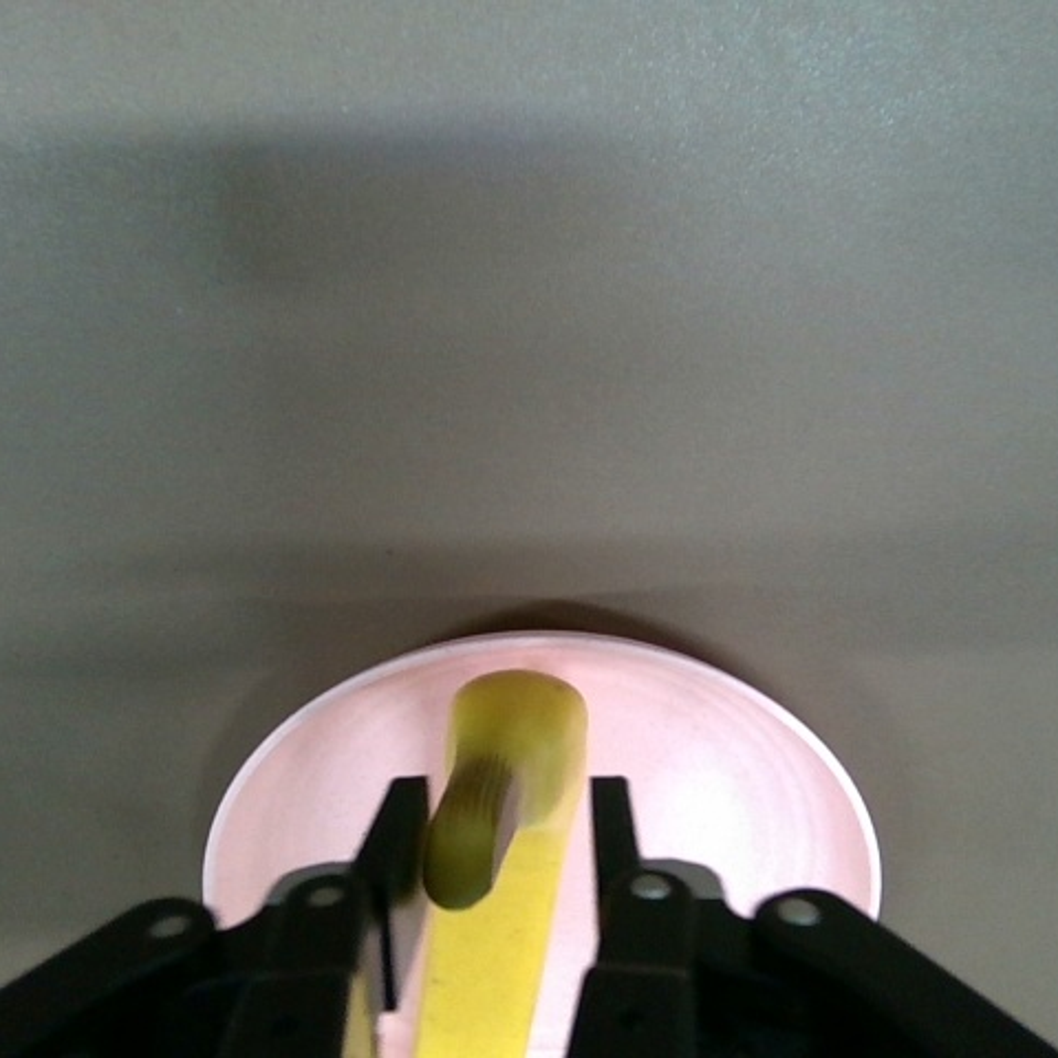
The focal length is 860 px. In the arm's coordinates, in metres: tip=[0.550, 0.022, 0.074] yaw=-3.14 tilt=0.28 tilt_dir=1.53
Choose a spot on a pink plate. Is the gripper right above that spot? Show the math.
Pink plate: pixel (741, 792)
Spot straight below the gripper: (514, 801)
Offset right in the image ≈ 0.062 m
Offset up in the image ≈ -0.048 m
Image right, in the arm's axes = (cos(yaw), sin(yaw)) = (cos(-3.14), sin(-3.14)) = (-1.000, -0.002)
Image up, in the arm's axes = (-sin(yaw), cos(yaw)) = (0.002, -1.000)
Move = offset right × image right + offset up × image up = 0.062 × (-1.000, -0.002) + (-0.048) × (0.002, -1.000) = (-0.062, 0.048) m
Goal = tip + move = (0.550, 0.022) + (-0.062, 0.048) = (0.488, 0.070) m
Length of the move = √((-0.062)² + 0.048²) = 0.078 m
Lined up (within 0.02 m)? 0.078 ≥ 0.02, so no
